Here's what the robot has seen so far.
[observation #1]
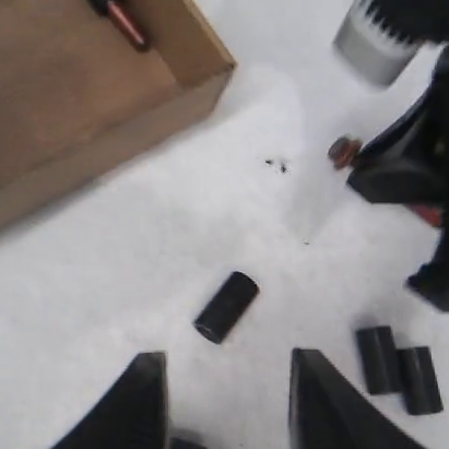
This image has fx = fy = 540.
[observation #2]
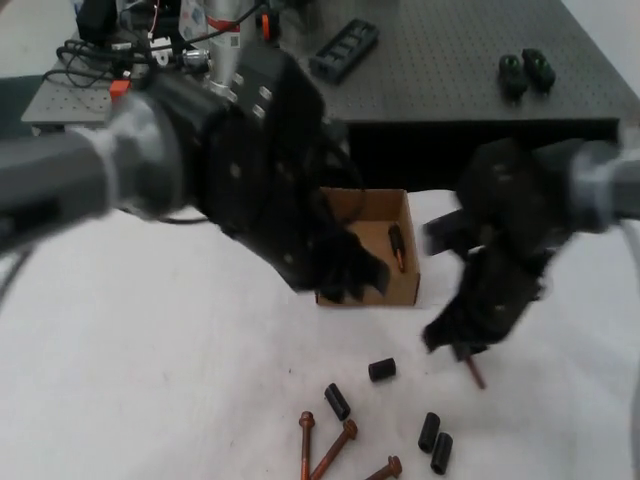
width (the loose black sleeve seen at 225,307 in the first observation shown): 17 millimetres.
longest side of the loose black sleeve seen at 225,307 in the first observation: 37 millimetres.
